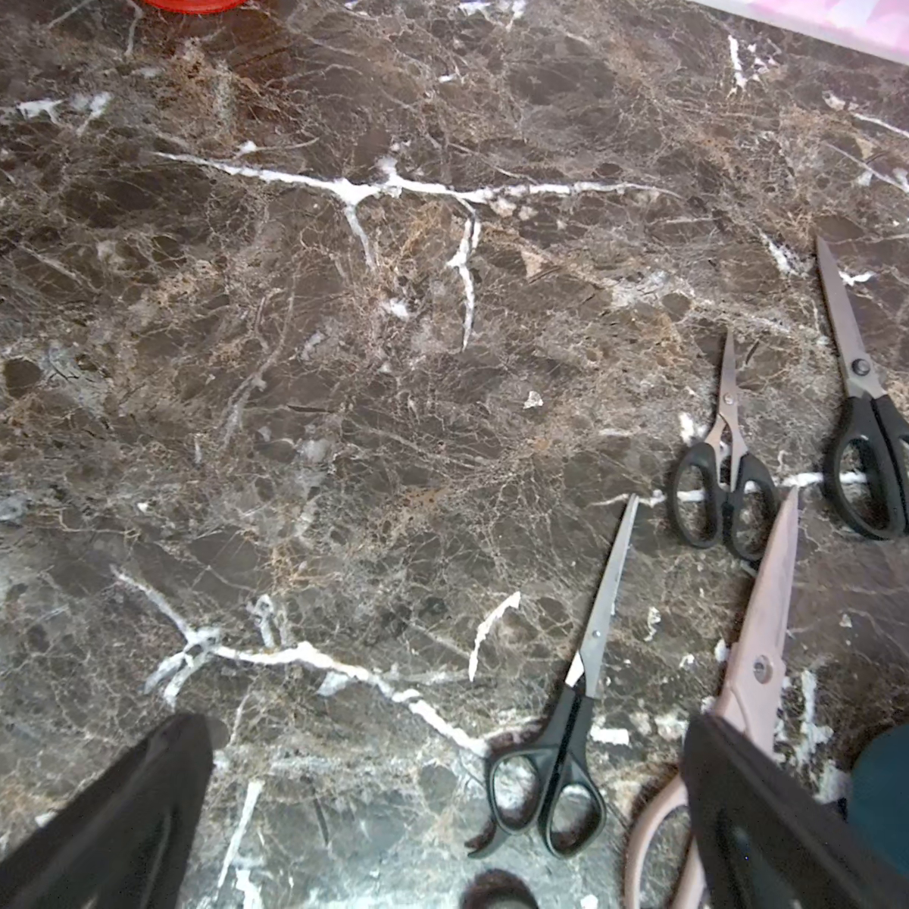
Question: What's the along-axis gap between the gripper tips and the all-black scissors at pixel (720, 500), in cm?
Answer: Around 15.6 cm to go.

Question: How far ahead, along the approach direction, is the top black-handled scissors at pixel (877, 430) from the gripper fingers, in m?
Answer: Looks like 0.186 m.

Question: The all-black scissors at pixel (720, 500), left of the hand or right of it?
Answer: From what I can see, right.

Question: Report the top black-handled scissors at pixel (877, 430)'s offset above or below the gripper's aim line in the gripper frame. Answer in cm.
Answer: It's 2.5 cm down in the gripper's frame.

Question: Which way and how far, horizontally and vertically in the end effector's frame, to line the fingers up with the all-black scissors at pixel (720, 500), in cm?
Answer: The gripper should go 13.9 cm right and 4.7 cm down.

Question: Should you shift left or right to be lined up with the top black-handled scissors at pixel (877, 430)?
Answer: My answer: right.

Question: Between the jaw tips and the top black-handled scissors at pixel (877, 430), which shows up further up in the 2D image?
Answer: The top black-handled scissors at pixel (877, 430) is further up in the 2D image.

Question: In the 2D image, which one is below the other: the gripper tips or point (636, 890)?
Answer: In the 2D image, point (636, 890) is below the gripper tips.

